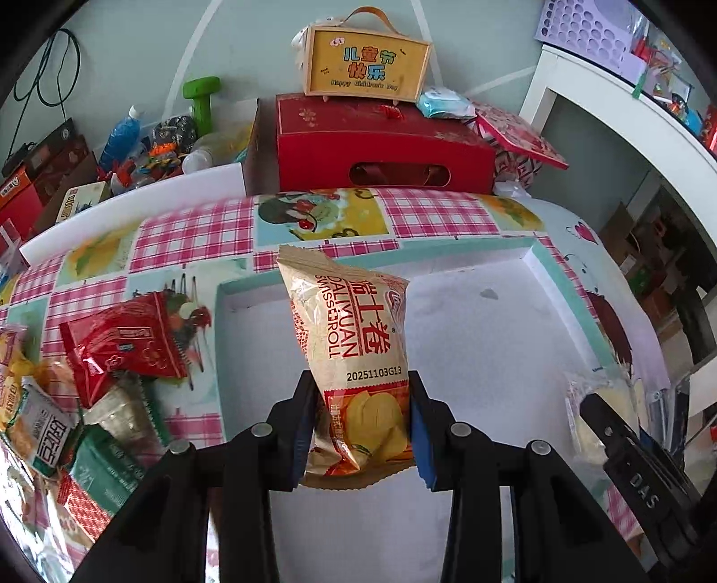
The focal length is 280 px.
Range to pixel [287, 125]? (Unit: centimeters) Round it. 29cm or so.
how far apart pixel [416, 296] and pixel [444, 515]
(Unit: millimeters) About 159mm apart.
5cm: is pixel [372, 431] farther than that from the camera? yep
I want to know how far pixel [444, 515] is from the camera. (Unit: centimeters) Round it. Looks like 13cm.
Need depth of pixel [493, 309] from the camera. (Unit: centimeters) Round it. 21cm or so.
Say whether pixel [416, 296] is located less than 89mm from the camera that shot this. nope
